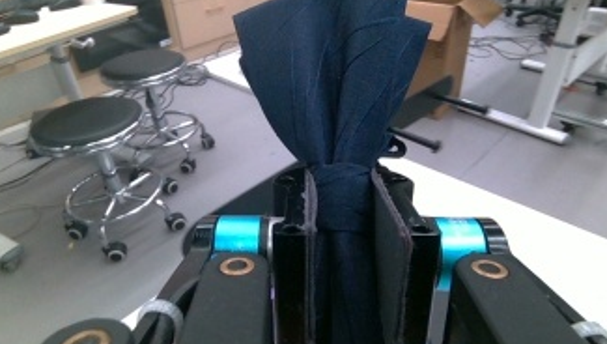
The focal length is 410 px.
Question: Does the gap between the lens and the bunched dark blue cloth @ (335, 64) exceed 0.15 m? (yes/no)
Answer: No

Question: In this photo, does the surface at (103, 169) lie less than 0.7 m from the point the shot was taken from? (yes/no)
Answer: No

Question: Tell me how far into the scene the surface at (167, 34) sits, measured from the camera. Use m. Number only.
Answer: 2.56

Question: Give the depth of the surface at (172, 43) relative to the camera. Use m. Number only.
Answer: 2.62

Question: Which one is less deep in the scene, the surface at (163, 64) or the surface at (23, 329)?
Answer: surface at (23, 329)

